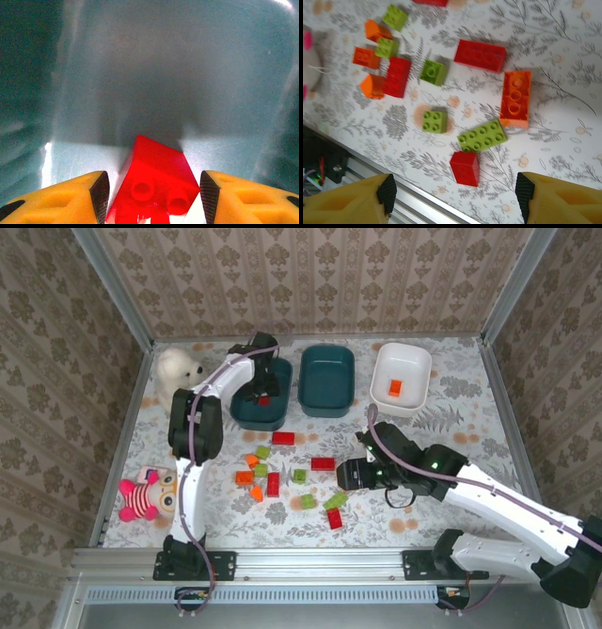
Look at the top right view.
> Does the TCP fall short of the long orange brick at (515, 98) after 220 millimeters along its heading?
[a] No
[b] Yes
a
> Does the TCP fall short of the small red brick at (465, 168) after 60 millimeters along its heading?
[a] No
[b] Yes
b
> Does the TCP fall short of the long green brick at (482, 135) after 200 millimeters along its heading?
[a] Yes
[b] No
b
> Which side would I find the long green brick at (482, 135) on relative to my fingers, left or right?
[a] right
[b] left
a
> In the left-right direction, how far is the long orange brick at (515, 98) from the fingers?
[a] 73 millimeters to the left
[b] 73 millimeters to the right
b
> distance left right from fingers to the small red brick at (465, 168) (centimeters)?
1.4 centimeters to the right.
